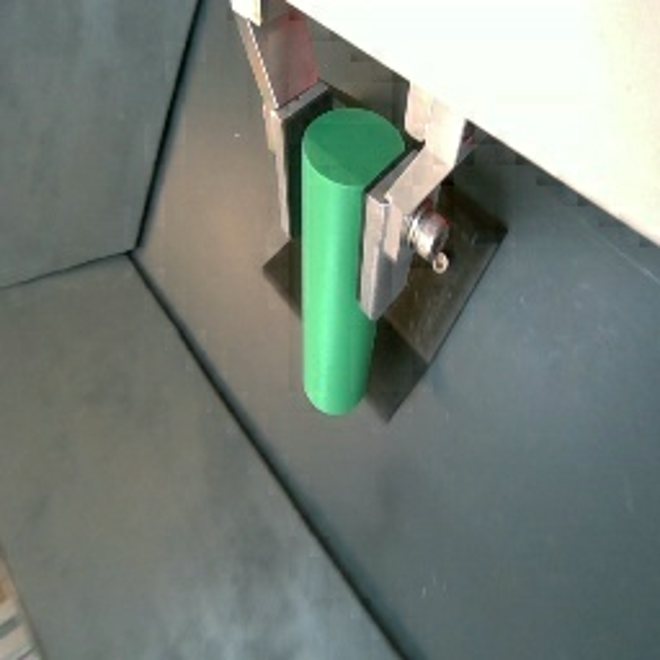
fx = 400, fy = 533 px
Would you say the spot at (563,328) or the spot at (16,359) is farther from the camera?
Answer: The spot at (16,359)
depth of the spot at (620,478)
A rough figure will do.
Answer: 216 mm
Which has more distance from the camera: the spot at (109,398) or the spot at (498,599)?
Answer: The spot at (109,398)
I want to know how far the spot at (341,509) is from the spot at (176,594). A rough figure will do.
Answer: 142 mm
What's the camera depth reading for the spot at (176,594)? A rough figure will do.
Answer: 320 mm
Tell me the distance from the viewpoint to the spot at (341,509). A rough figure will do.
Answer: 321 mm
